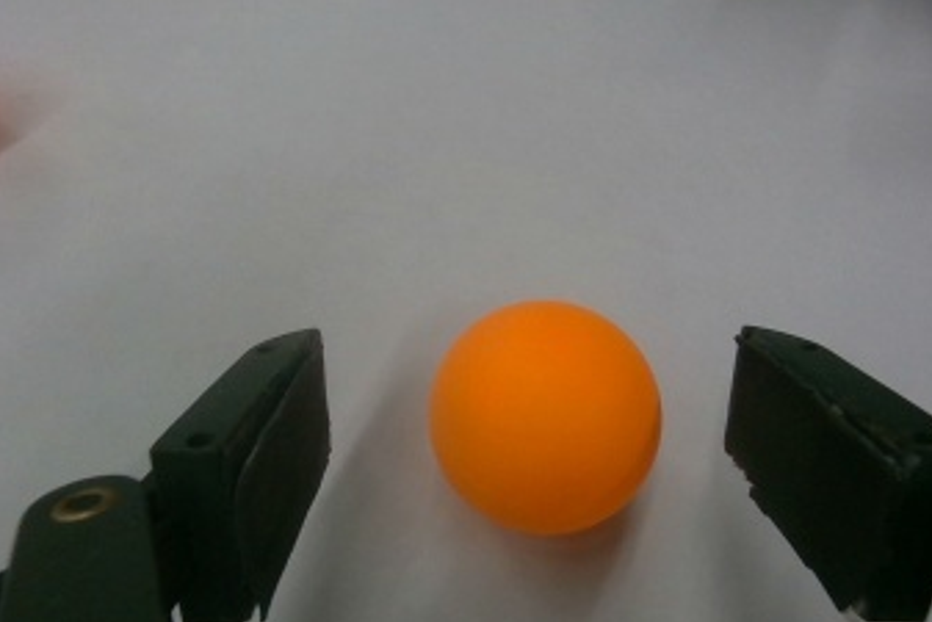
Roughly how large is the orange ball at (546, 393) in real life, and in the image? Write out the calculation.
Real span ≈ 3.8 cm
Edges: (546, 302), (546, 532)
Apparent span = 532 - 302 = 230 px
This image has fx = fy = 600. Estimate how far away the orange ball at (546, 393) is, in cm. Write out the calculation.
Distance = focal length × real span / apparent span = 600 × 3.8 / 230 = 9.9 cm
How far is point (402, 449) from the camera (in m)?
0.124
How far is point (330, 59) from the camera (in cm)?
19.3
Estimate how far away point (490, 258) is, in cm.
15.3
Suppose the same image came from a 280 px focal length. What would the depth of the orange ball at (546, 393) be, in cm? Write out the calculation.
Distance = focal length × real span / apparent span = 280 × 3.8 / 230 = 4.6 cm
